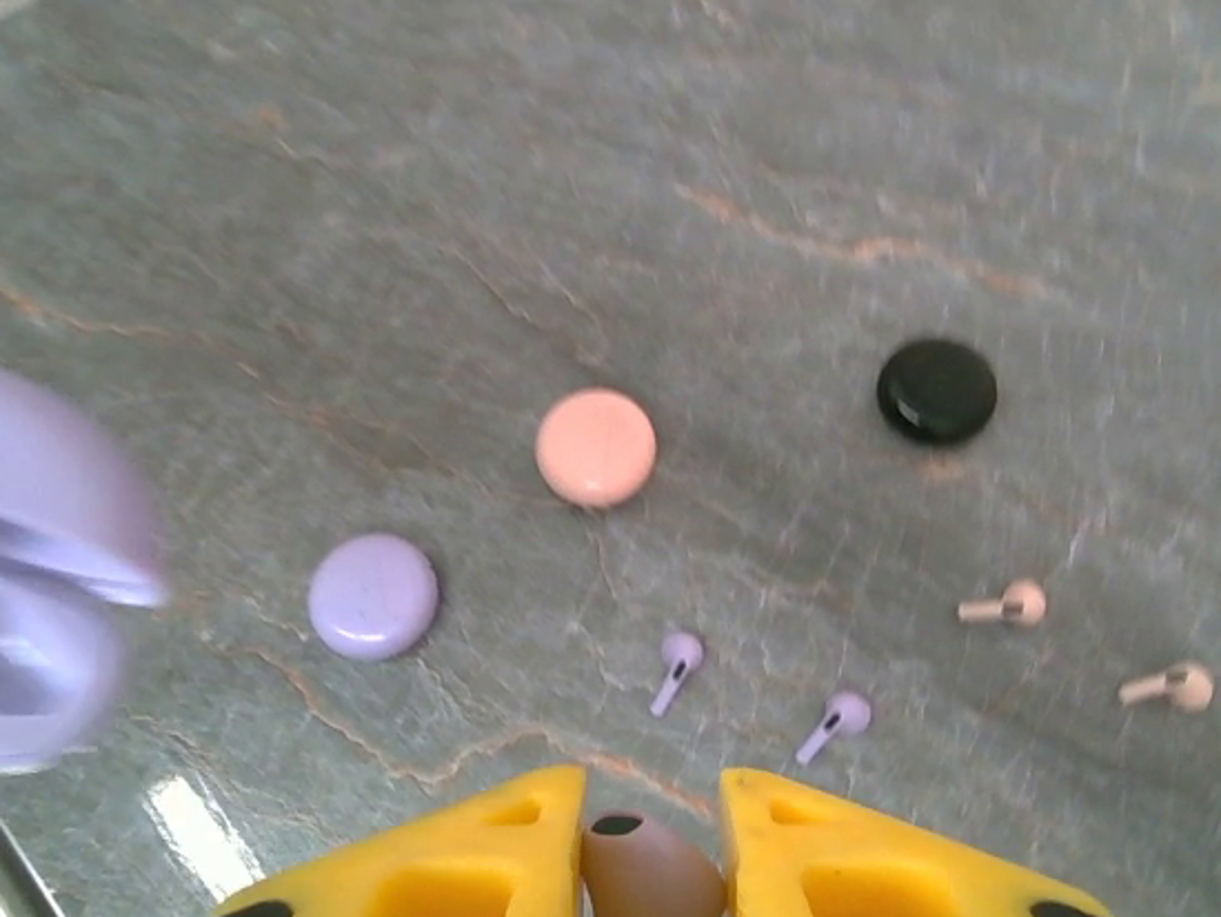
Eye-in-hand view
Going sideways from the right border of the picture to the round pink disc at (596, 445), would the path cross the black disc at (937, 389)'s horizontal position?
Yes
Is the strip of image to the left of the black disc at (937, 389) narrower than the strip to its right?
No
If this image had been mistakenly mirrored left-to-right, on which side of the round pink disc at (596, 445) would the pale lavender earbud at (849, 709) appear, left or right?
Left
